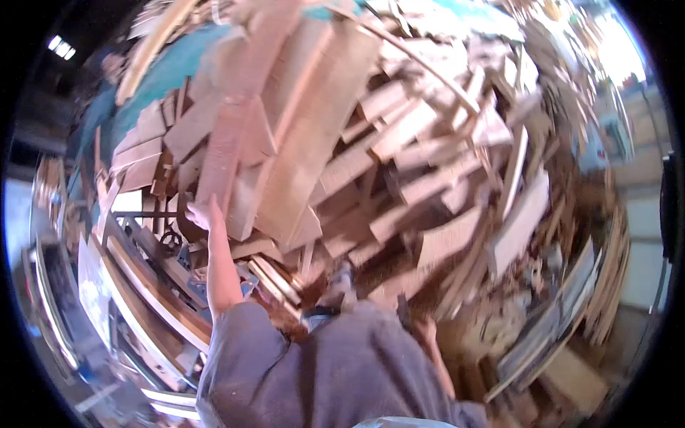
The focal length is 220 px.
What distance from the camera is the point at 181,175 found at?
3.037 ft

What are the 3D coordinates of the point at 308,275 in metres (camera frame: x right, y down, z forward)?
(-0.220, 0.442, 1.349)

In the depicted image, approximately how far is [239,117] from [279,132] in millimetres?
165

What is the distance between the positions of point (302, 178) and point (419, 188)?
0.570 meters

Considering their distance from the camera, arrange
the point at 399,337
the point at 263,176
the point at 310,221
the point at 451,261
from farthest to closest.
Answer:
the point at 451,261 → the point at 310,221 → the point at 263,176 → the point at 399,337

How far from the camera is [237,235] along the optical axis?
2.538 ft

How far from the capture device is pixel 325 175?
2.987ft

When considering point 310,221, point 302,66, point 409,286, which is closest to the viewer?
point 302,66

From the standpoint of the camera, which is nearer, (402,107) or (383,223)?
(402,107)

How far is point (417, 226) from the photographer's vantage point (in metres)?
1.268

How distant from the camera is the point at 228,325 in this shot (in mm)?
277

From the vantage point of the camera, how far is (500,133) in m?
0.907

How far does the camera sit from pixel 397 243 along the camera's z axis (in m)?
1.289

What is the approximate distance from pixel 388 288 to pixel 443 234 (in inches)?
15.60

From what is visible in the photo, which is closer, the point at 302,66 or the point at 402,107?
the point at 302,66

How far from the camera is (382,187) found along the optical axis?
1.204 m

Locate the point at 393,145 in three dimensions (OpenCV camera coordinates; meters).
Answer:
(0.220, -0.261, 0.908)

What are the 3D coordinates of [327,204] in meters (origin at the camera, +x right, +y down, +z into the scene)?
(-0.088, -0.006, 1.247)

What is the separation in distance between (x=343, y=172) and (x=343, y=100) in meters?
0.304

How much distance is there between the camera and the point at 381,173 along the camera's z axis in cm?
115.9

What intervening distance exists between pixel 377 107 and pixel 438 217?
0.711m

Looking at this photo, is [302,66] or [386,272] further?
[386,272]

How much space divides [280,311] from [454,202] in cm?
130.7
